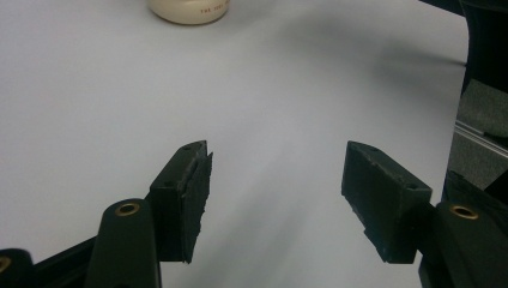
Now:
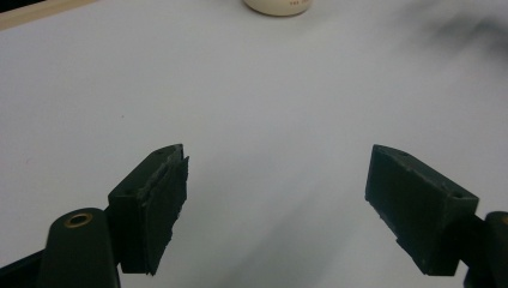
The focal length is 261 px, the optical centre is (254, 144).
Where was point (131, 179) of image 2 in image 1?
on the gripper
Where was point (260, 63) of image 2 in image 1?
[169, 84]
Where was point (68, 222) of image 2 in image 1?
on the gripper
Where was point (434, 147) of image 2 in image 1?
hidden
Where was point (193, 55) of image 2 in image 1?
[87, 82]
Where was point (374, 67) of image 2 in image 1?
[294, 79]
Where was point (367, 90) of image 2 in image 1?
[286, 106]
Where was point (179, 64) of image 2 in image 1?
[68, 94]
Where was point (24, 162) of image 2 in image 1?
out of view
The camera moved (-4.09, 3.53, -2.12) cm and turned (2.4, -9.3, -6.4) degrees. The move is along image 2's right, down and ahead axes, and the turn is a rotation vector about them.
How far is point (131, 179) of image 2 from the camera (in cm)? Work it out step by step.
Match in image 1: it moves with the camera, so can't triangulate
Estimated depth ≈ 7.5 cm
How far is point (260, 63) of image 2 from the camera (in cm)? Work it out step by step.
Match in image 1: (169, 84)
Lens distortion: small
Without the rotation = (169, 84) rotated by (-2.4, 9.3, 6.4) degrees = (221, 91)
Parallax in x = 221 − 260 = -39 px
Pixels from centre = 221 − 254 = -33 px
Depth = (focal length × move right − pixels from centre × move ahead) ÷ parallax = (261 × (-4.09) − (-33) × (-2.12)) ÷ (-39) = (-1067.49 − 69.96) ÷ (-39) = -1137.45 ÷ (-39) = 29.2 cm
